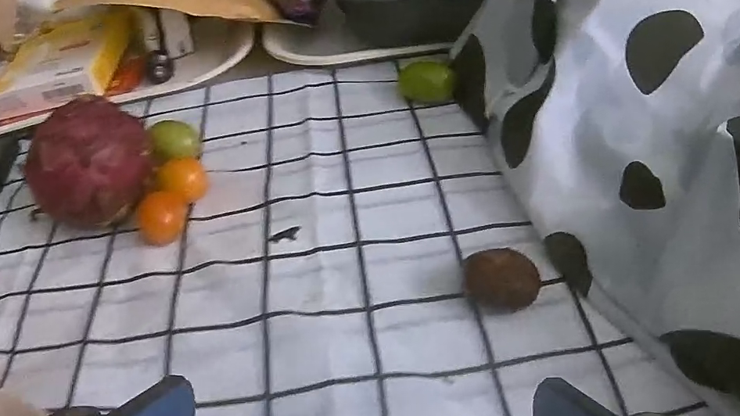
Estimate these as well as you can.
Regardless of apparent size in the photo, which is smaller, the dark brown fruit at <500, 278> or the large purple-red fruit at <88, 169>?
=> The dark brown fruit
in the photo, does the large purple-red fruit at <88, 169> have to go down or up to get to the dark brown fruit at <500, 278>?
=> Down
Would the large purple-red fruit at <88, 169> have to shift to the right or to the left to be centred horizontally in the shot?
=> Right
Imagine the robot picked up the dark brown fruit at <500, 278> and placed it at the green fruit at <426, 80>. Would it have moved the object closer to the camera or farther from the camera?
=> Farther
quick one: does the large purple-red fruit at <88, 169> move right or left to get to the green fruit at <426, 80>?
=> Right
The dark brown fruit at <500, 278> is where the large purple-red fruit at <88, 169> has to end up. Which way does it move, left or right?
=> Right
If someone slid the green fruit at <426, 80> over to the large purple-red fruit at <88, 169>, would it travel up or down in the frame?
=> Down
